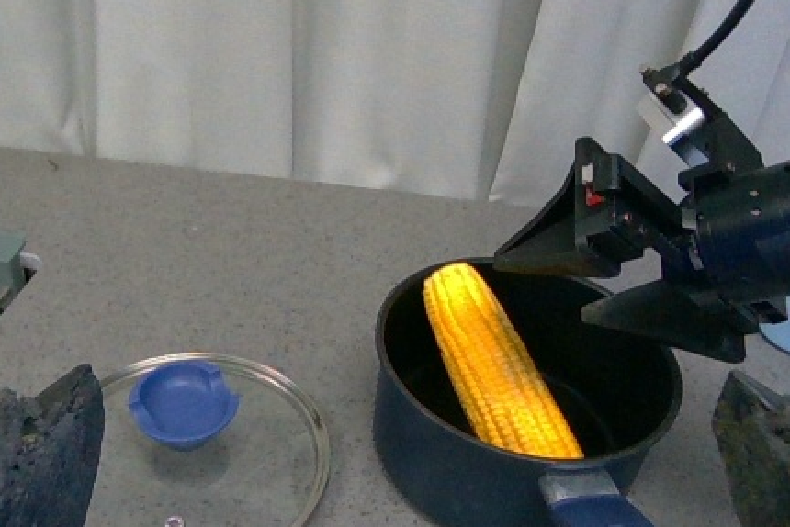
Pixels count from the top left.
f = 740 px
### How far off is the pot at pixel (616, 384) from the hand's fingertips, in inches? Round it.
15

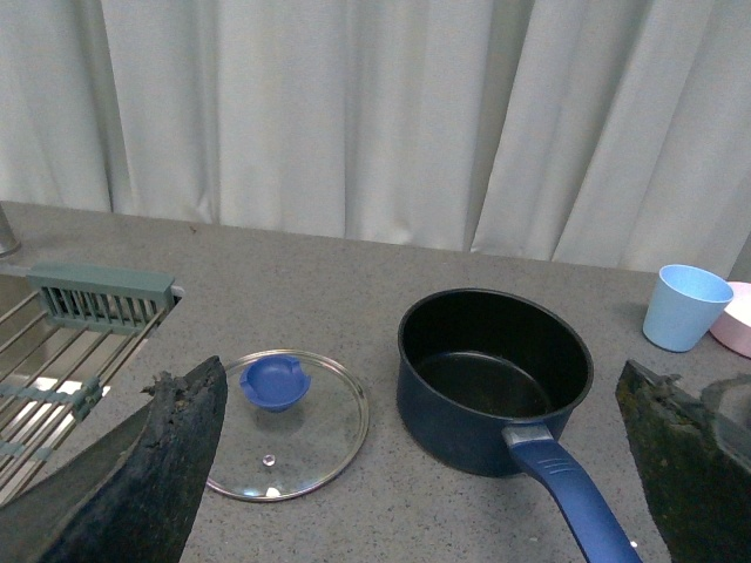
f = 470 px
### How far off is the pot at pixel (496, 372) from the hand's fingertips, in inches? Round it.
16

